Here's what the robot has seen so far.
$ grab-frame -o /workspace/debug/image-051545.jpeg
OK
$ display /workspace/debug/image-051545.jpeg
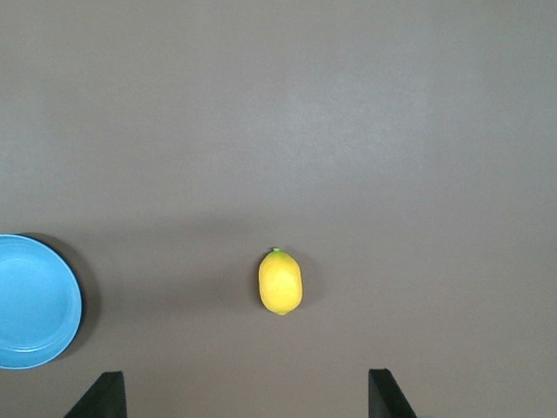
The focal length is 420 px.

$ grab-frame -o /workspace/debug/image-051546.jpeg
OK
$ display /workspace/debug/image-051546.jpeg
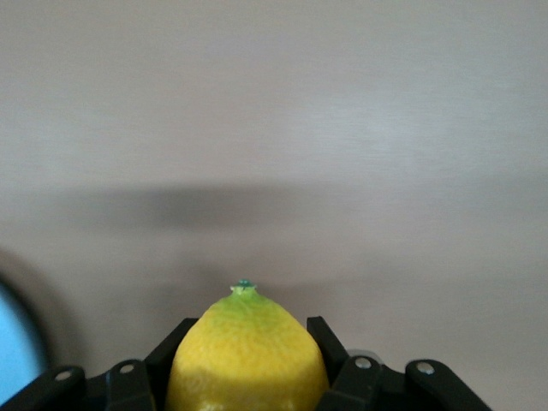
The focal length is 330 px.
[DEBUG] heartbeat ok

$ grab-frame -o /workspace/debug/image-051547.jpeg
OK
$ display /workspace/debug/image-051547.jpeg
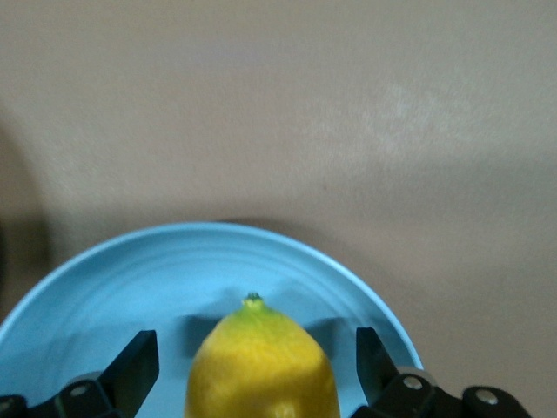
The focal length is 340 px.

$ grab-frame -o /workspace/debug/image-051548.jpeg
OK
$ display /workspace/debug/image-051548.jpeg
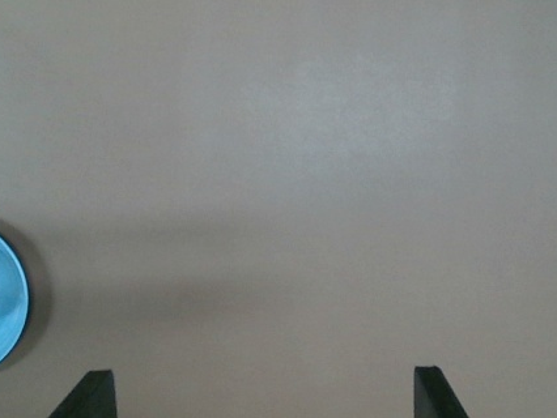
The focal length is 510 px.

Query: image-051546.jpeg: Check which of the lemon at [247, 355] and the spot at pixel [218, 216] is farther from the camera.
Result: spot at pixel [218, 216]
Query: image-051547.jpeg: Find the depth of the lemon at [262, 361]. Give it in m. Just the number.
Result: 0.117
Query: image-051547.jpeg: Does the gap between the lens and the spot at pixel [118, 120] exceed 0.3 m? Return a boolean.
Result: false
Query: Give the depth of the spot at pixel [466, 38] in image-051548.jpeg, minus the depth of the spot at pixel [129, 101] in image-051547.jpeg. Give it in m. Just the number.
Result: 0.443
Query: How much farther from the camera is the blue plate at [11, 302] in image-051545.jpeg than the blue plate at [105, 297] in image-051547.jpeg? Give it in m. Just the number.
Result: 0.438
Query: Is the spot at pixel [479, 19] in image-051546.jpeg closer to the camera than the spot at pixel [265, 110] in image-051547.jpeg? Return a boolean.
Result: false
